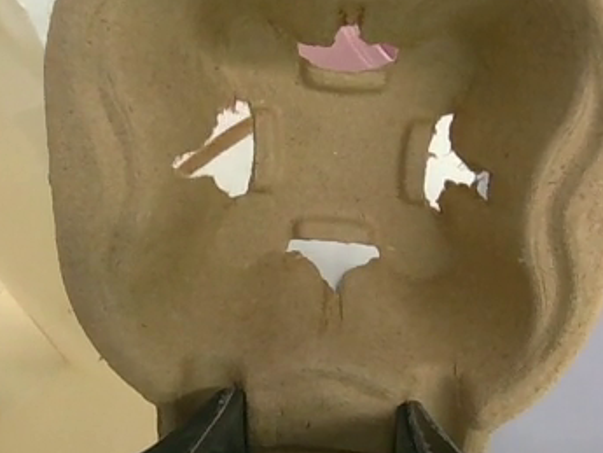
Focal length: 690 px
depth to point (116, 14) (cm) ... 11.8
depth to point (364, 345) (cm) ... 14.0
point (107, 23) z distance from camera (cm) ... 11.8
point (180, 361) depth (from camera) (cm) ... 13.8
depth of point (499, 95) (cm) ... 13.2
